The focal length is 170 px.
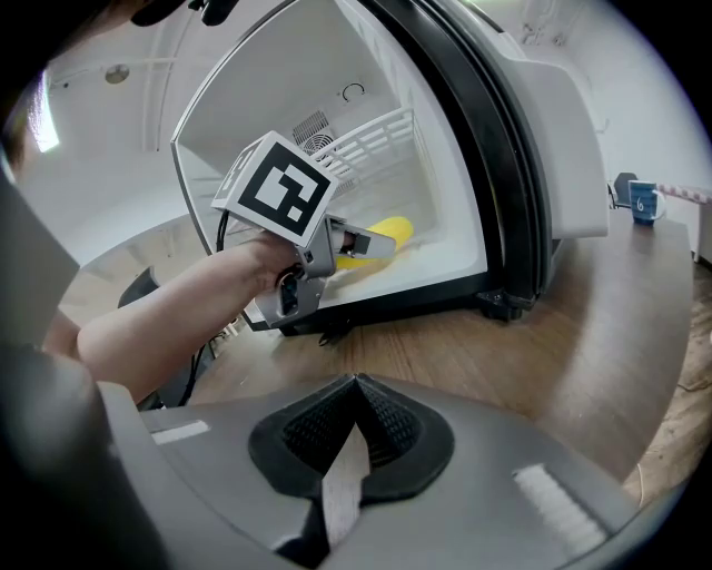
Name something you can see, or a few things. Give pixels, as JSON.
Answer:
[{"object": "worktop", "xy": [523, 369]}]

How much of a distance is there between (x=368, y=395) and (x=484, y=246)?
0.503ft

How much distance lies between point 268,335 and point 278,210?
322mm

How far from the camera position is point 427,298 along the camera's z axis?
173mm

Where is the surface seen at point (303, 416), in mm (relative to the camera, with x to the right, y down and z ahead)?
(-24, 59, 63)

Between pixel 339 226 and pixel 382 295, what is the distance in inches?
3.44

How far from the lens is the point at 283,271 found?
158mm

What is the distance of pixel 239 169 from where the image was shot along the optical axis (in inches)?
3.55

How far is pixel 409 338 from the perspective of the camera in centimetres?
17.8

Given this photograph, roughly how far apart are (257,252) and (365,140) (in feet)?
0.60

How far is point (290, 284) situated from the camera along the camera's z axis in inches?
6.42

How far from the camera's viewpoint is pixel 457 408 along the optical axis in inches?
2.41

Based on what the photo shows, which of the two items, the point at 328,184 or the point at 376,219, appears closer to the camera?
the point at 328,184

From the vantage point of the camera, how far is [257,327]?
30.4 centimetres

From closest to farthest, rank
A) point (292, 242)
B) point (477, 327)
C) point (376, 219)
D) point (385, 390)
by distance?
point (385, 390)
point (292, 242)
point (477, 327)
point (376, 219)

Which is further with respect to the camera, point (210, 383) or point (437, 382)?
point (210, 383)

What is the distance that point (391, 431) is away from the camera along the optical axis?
71 millimetres

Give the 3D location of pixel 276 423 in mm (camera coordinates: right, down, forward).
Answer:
(-32, 56, 53)
